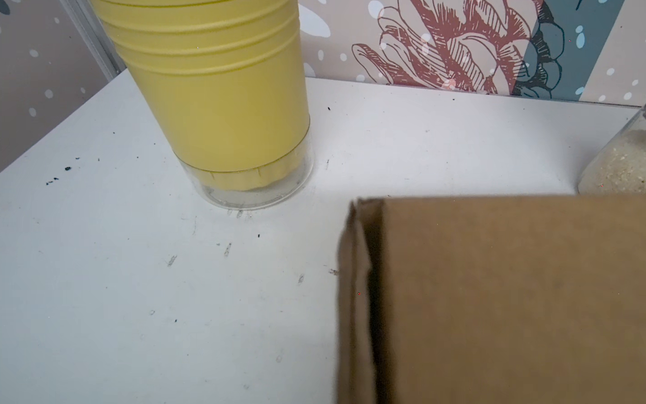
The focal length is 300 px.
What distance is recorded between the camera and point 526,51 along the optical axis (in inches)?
14.27

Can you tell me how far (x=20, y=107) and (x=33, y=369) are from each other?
1.058ft

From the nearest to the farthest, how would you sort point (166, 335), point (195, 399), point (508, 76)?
point (195, 399) → point (166, 335) → point (508, 76)

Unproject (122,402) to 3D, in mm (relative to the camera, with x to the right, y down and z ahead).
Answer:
(-112, 107, 183)

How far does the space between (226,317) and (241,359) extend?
30 mm

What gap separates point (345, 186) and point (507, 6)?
0.28m

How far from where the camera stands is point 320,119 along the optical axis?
1.144ft

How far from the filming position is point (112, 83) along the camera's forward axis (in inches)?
16.74

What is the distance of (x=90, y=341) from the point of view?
209 millimetres

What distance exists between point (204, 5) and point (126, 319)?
185 millimetres

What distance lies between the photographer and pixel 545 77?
37.2 cm

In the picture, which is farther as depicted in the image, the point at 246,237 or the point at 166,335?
the point at 246,237

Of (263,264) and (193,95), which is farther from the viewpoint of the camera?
(263,264)

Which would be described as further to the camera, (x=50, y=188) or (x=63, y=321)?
(x=50, y=188)

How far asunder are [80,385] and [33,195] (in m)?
0.19

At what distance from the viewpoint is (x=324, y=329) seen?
0.20 m

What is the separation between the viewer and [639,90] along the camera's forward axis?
1.148ft

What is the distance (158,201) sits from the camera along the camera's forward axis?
0.29 metres

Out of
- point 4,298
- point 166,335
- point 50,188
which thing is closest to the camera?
point 166,335

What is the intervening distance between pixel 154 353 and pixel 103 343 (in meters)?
0.03

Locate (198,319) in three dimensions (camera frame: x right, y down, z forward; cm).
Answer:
(-8.1, 7.3, 21.1)

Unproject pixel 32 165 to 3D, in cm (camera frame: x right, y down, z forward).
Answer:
(-27.0, -3.0, 32.9)

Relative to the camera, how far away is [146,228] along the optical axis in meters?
0.27
